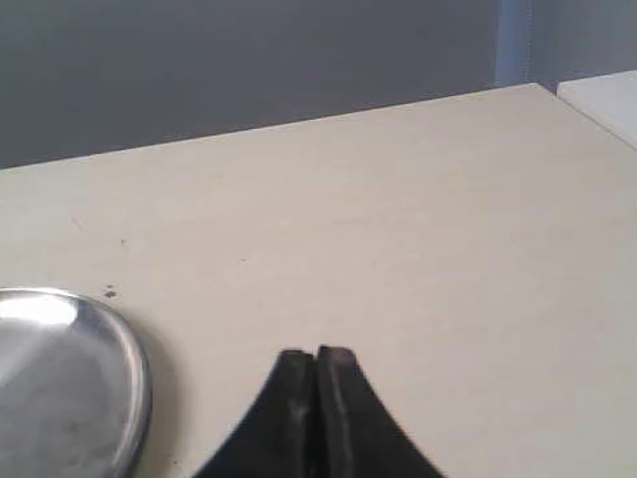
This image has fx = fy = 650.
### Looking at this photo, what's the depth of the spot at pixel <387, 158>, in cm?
57.7 centimetres

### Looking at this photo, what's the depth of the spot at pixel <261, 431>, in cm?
8.7 centimetres

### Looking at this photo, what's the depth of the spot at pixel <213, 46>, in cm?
82.4 centimetres

